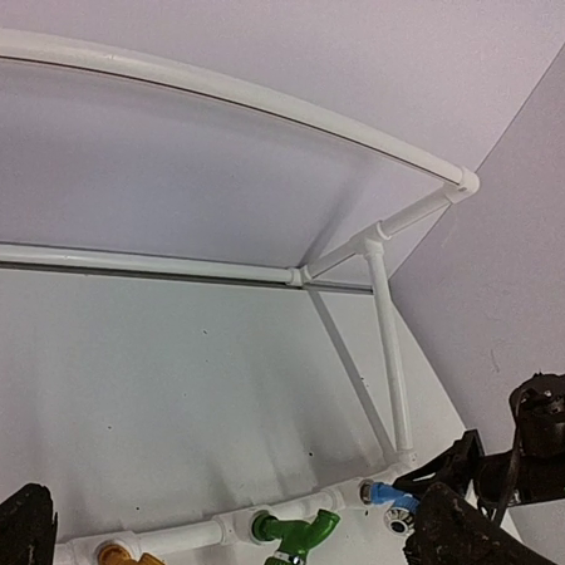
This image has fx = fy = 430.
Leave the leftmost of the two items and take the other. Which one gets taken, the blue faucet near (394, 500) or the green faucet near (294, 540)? The blue faucet.
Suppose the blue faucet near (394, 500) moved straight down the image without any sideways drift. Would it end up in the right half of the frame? Yes.
